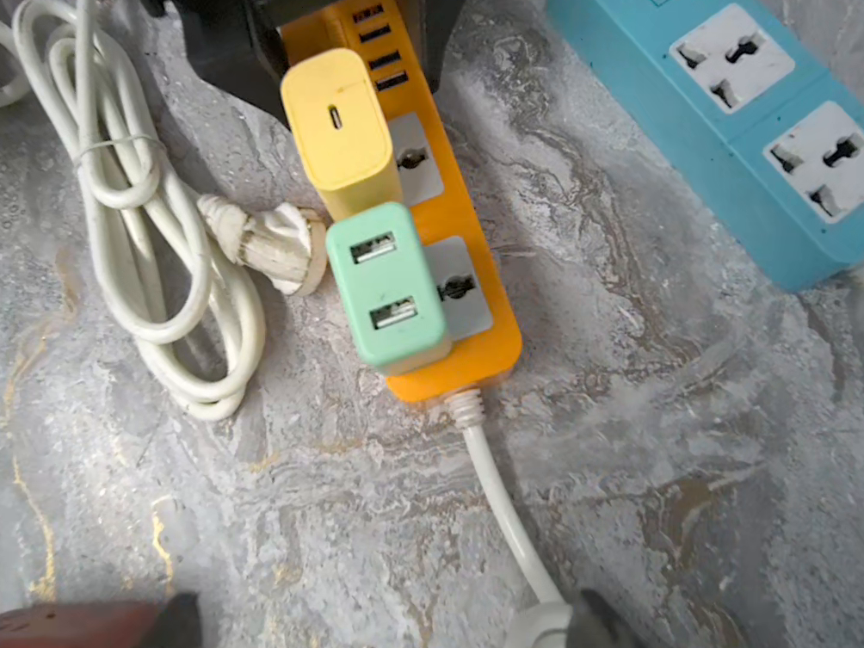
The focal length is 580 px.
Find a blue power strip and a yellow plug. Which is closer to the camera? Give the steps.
Blue power strip: pixel (791, 160), depth ≈ 20.7 cm
Yellow plug: pixel (338, 124), depth ≈ 17.9 cm
Depths: 17.9 < 20.7
Closer to the camera: yellow plug
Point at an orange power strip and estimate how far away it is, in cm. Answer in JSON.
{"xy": [361, 23], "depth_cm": 22.2}
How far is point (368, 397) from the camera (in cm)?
22.6
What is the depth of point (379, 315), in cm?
17.4
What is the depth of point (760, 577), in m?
0.203
